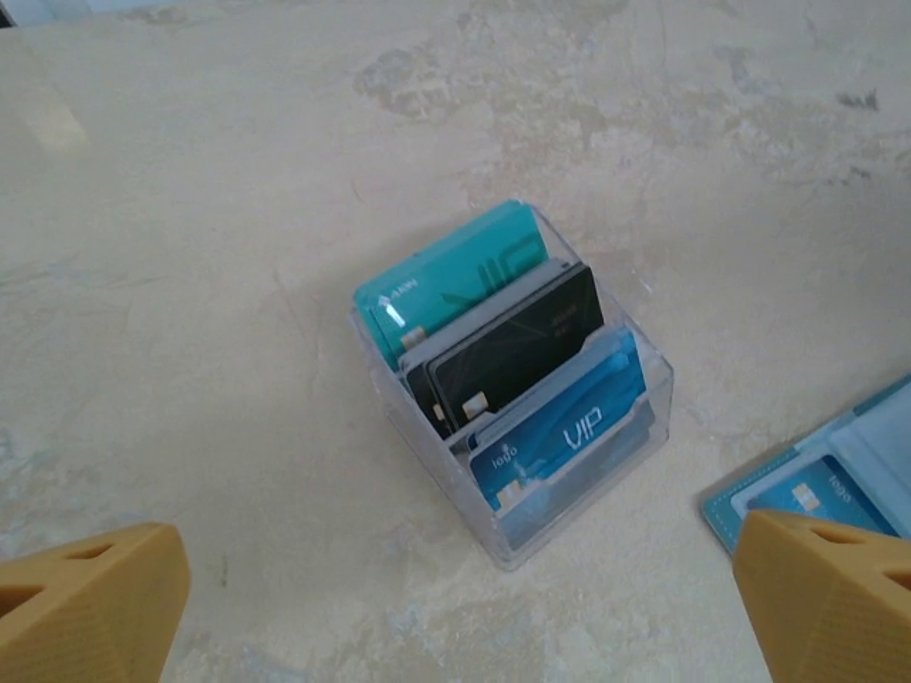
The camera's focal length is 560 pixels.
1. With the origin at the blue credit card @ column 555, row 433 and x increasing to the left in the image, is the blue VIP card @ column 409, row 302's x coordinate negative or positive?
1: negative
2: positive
2: positive
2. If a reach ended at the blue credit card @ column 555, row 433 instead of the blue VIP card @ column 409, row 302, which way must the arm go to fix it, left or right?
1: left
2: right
1: left
